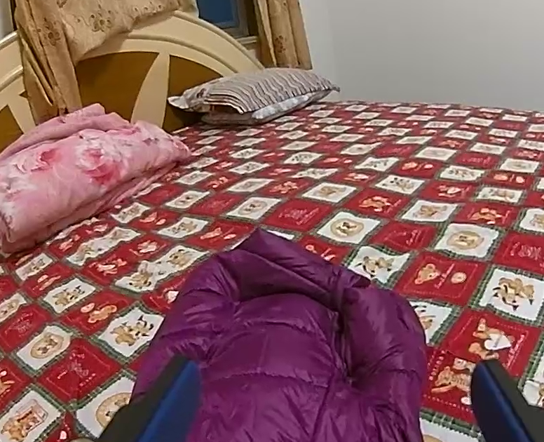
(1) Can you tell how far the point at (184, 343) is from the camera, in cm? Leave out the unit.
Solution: 33.7
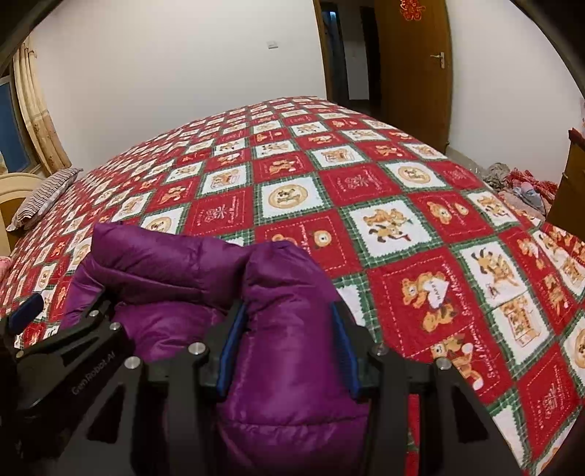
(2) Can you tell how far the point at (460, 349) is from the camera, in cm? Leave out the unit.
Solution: 11.4
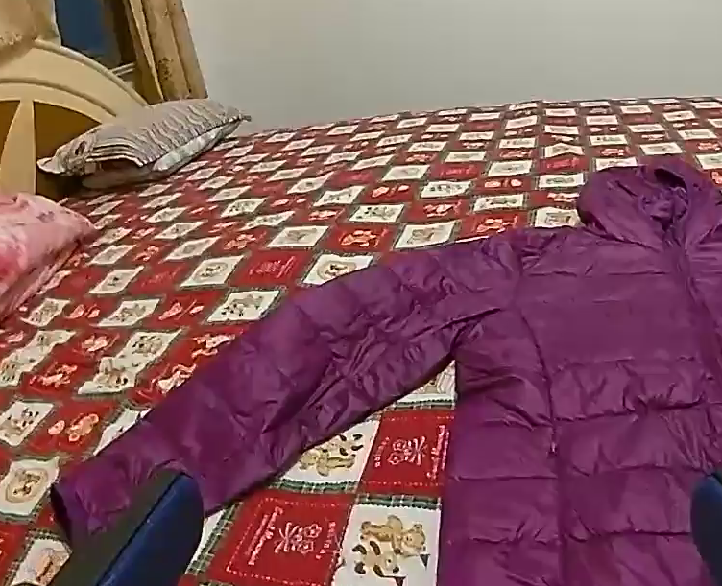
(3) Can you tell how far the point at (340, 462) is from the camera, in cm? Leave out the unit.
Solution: 45.0
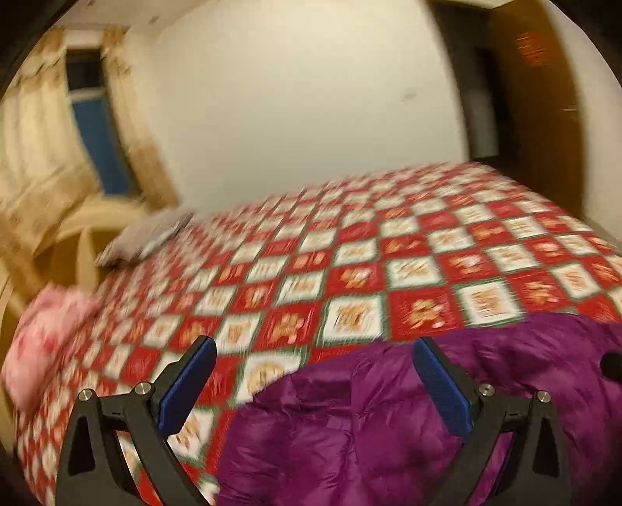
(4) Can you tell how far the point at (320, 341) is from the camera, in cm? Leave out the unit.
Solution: 29.0
